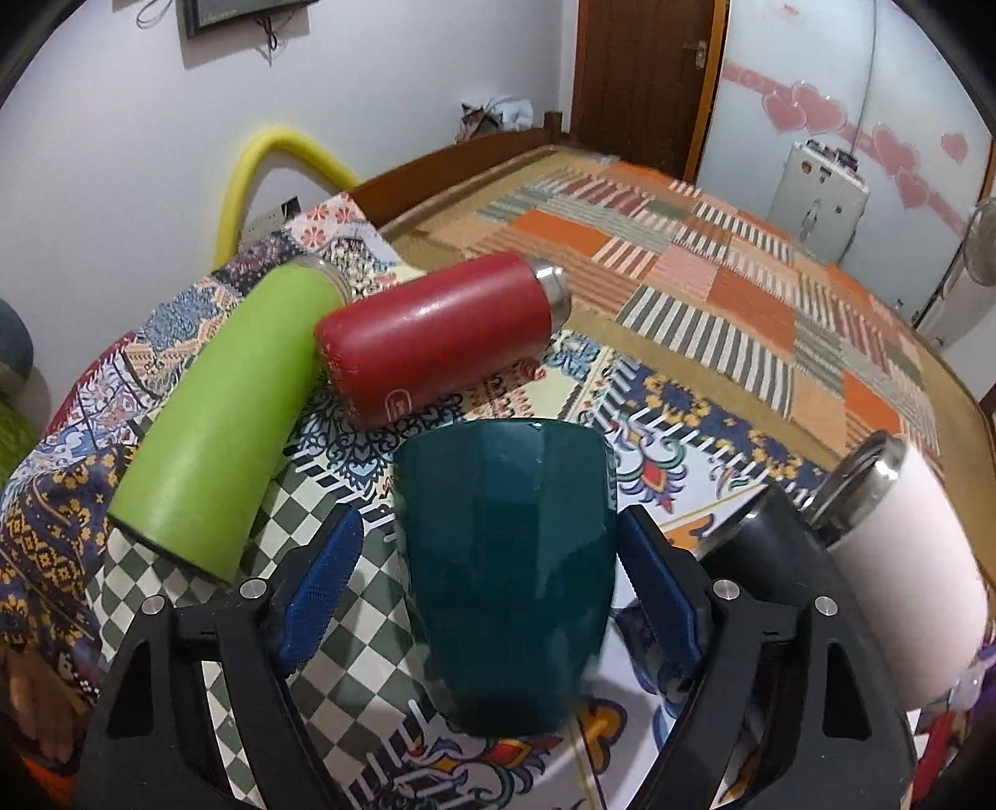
- A robot must accept the correct claim about distance to the camera. Which does it accept: the red bottle at [423, 338] is nearer or the dark green faceted cup is nearer? Format: JSON
- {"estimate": "the dark green faceted cup is nearer"}
- Would `dist(the red bottle at [423, 338]) < dist(the dark green faceted cup)` evaluate to true, with dist measured from the camera? Format: JSON
- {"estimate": "no"}
